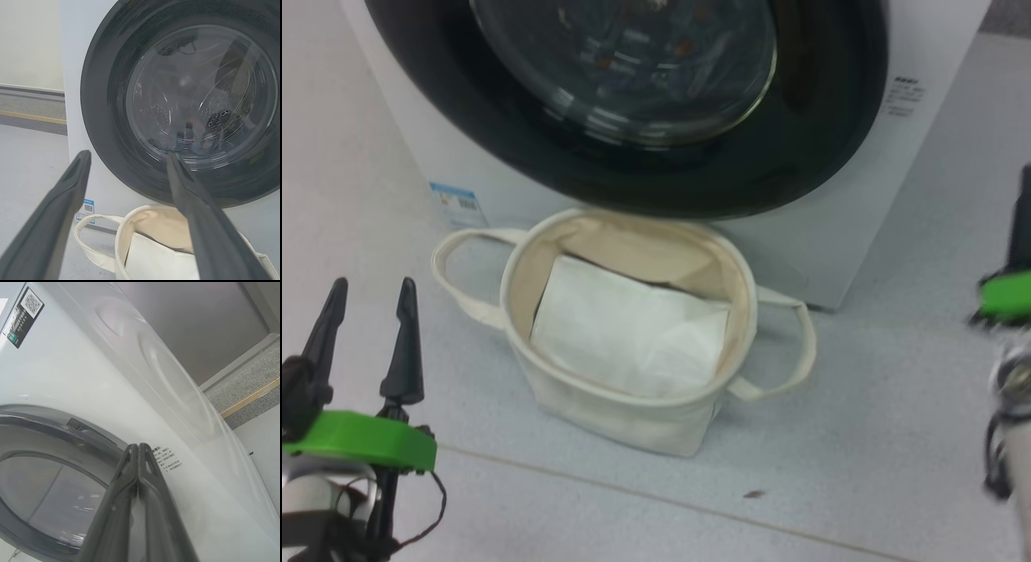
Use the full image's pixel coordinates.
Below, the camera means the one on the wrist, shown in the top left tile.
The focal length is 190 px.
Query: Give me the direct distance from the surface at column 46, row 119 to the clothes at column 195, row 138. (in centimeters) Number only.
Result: 109.0
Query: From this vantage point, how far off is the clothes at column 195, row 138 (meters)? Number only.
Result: 0.485
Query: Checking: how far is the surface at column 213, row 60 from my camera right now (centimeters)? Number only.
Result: 38.5
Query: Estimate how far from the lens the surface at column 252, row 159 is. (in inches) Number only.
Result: 16.5
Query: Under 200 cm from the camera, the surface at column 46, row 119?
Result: Yes
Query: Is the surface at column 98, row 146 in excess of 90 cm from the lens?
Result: No
